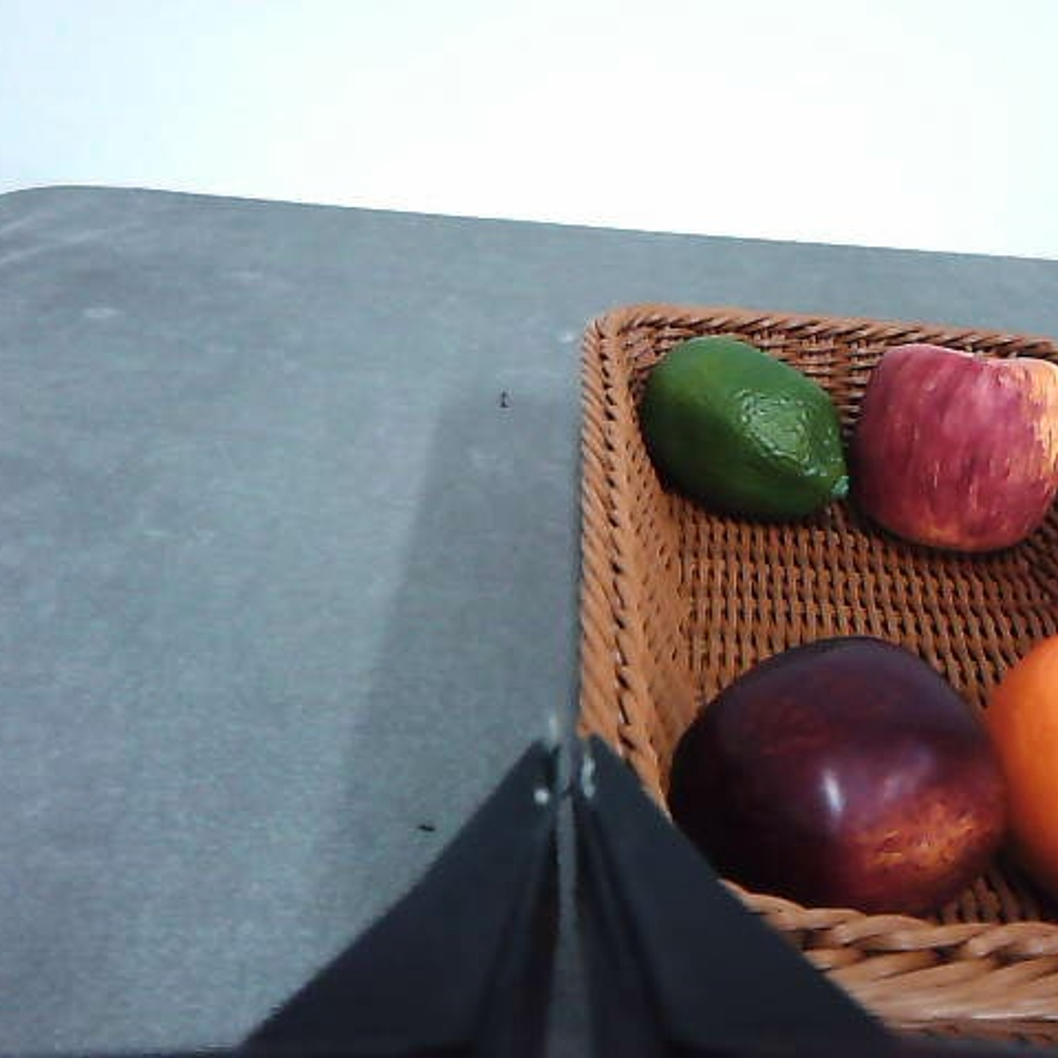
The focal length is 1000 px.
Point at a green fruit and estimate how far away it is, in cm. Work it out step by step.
Pixel: (741, 435)
Edges: (645, 384), (846, 485)
Span in the image = sqrt((846 - 645)**2 + (485 - 384)**2) = 225 px
True span ~ 8.1 cm
Distance = focal length * true span / span in the image = 1000 * 8.1 / 225 = 36.0 cm
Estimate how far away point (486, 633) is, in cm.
32.7
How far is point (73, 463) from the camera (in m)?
0.39
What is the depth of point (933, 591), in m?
0.35
